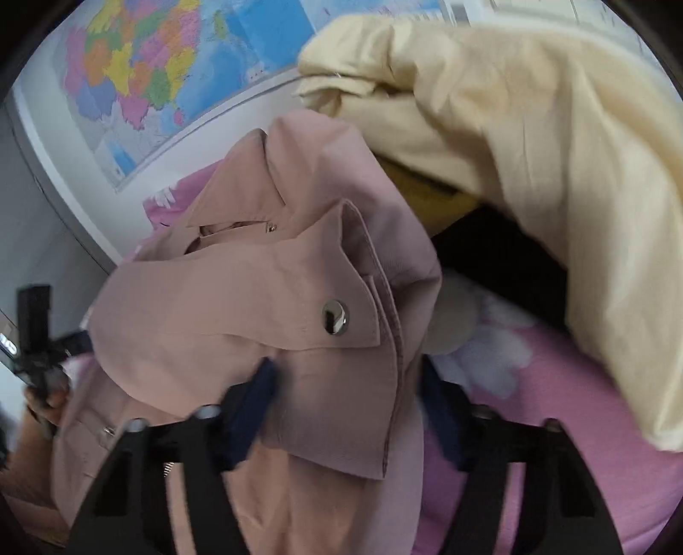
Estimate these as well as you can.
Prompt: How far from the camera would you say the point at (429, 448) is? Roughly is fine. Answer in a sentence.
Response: From the viewpoint of this photo, the point at (429, 448) is 4 inches away.

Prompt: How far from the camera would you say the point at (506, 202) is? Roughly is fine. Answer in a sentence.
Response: From the viewpoint of this photo, the point at (506, 202) is 3 inches away.

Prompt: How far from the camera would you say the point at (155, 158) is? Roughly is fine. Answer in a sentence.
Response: From the viewpoint of this photo, the point at (155, 158) is 15 inches away.

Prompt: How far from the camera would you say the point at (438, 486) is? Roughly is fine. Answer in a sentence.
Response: From the viewpoint of this photo, the point at (438, 486) is 4 inches away.

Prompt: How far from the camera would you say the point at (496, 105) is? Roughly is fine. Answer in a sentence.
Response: From the viewpoint of this photo, the point at (496, 105) is 3 inches away.

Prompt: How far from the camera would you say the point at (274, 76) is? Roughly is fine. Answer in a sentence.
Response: From the viewpoint of this photo, the point at (274, 76) is 9 inches away.

